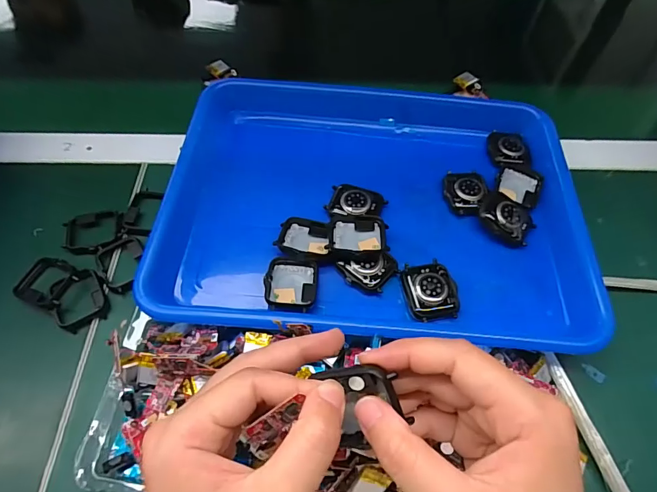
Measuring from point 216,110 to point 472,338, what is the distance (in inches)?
11.38

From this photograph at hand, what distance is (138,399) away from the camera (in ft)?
0.892

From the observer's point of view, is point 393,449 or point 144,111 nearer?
point 393,449

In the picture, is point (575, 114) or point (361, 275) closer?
point (361, 275)

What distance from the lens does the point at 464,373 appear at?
0.169 metres

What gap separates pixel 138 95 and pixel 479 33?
1579mm

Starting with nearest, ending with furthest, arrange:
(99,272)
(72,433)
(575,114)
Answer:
(72,433) < (99,272) < (575,114)

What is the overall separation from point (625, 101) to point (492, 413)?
175.7cm

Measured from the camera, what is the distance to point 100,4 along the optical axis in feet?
2.664

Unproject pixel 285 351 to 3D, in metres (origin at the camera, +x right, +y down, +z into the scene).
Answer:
(-0.020, 0.050, 0.198)

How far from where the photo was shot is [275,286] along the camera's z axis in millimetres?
308

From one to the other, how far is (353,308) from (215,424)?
6.01 inches

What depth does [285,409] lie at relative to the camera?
0.176 m

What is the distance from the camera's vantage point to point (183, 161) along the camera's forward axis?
1.135ft

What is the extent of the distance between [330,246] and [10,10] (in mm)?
1433

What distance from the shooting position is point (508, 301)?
0.307m

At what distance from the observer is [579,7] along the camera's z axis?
149.5 cm

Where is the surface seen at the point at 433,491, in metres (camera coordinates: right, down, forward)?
(0.039, 0.092, 0.157)

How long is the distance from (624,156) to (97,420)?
513 mm

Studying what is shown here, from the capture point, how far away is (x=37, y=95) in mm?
700

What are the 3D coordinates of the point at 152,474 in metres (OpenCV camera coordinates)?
(-0.064, 0.083, 0.153)

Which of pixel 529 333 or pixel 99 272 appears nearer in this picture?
pixel 529 333

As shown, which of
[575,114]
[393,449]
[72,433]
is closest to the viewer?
[393,449]
